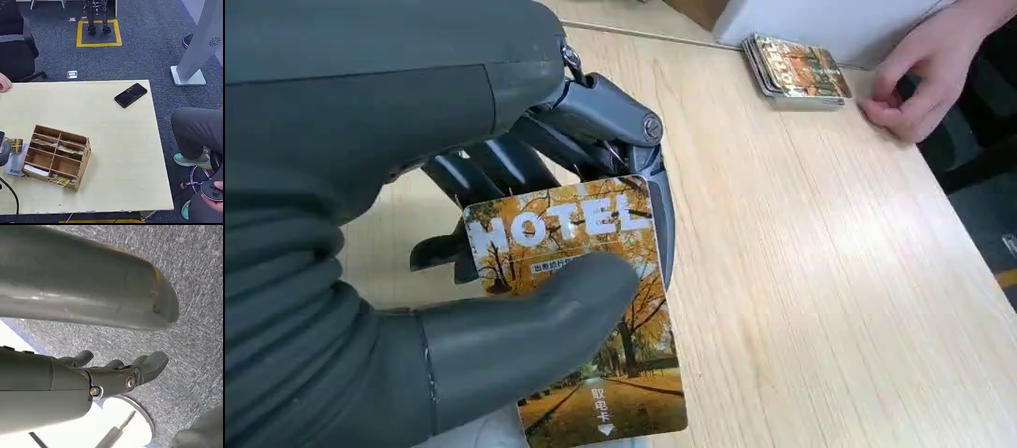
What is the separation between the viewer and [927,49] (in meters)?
0.344

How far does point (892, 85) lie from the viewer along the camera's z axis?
0.354 metres
